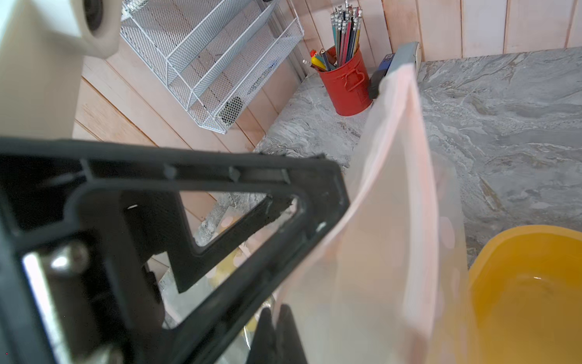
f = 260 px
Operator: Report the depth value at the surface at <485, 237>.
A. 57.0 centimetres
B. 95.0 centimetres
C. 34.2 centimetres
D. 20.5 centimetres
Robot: C
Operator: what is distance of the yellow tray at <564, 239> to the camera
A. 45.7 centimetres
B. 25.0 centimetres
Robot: B
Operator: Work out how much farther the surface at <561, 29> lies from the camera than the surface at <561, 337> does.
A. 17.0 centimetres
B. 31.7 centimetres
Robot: A
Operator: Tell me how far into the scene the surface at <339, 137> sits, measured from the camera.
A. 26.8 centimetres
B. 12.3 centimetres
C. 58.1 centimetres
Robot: C
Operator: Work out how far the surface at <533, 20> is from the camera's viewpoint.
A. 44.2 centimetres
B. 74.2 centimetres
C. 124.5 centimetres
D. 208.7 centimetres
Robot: A
